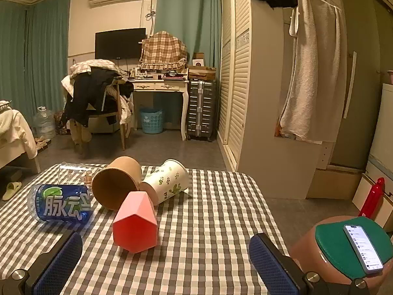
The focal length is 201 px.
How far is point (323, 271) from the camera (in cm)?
28.5
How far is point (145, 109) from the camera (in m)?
2.559
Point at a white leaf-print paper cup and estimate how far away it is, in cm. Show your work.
Location: (168, 182)
Endpoints: (155, 170), (176, 194)
Size in the image = sqrt((176 - 155)^2 + (194 - 170)^2) = 32 px
Real size: about 6.1 cm
Depth = focal length * real size / size in the image = 201 * 6.1 / 32 = 38.3 cm
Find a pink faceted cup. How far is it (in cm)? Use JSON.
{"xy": [135, 224], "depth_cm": 25.6}
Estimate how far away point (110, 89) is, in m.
1.690
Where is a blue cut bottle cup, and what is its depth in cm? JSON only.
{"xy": [60, 205], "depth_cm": 29.9}
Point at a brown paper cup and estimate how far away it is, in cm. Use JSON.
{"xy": [116, 185], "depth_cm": 40.7}
